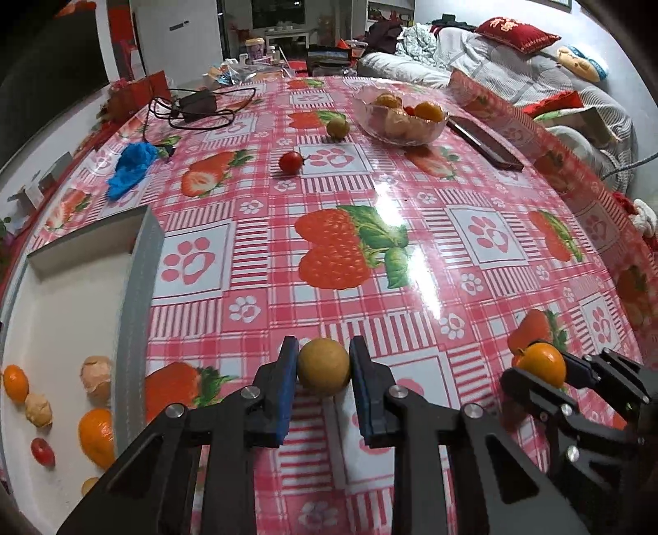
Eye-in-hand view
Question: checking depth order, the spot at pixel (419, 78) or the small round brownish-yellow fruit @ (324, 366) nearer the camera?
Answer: The small round brownish-yellow fruit @ (324, 366).

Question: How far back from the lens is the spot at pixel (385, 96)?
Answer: 25.8cm.

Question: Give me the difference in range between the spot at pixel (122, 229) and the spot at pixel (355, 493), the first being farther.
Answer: 6.8cm.

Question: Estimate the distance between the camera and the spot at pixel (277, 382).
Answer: 8.5cm.

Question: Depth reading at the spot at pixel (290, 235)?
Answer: 18.1cm.

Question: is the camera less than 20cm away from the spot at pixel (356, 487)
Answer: Yes.

